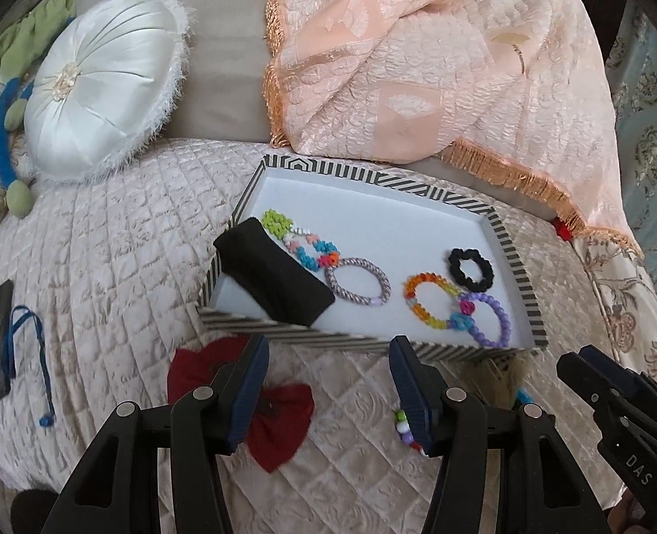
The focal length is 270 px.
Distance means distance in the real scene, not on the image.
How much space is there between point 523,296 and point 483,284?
0.056m

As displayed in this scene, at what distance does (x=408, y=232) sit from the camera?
0.323m

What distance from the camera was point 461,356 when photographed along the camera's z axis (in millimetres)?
212

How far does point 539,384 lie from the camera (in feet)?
0.713

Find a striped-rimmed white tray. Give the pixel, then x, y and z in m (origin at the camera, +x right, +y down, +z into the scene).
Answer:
[367,172], at (0.050, -0.122, 0.337)

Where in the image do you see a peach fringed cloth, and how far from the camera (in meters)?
(443, 70), 0.319 meters

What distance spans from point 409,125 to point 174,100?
1.199ft

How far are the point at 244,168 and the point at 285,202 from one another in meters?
0.103

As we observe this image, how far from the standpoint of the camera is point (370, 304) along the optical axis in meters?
0.245

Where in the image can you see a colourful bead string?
(405, 426)

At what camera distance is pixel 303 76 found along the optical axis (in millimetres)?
342

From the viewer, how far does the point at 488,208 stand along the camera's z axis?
352 mm

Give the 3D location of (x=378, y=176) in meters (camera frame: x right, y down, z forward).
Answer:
(0.064, -0.118, 0.341)

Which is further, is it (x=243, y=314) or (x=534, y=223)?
(x=534, y=223)

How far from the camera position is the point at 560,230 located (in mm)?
474

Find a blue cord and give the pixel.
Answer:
(41, 344)

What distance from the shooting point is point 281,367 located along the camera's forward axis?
20.0 cm

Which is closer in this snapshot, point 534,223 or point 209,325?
point 209,325

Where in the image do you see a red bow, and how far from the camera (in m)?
(269, 400), 0.166 m

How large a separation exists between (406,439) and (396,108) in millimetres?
420

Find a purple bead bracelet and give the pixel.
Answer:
(487, 315)

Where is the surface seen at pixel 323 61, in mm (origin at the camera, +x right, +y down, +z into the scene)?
(-7, -300, 320)

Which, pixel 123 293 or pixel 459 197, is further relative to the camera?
pixel 459 197
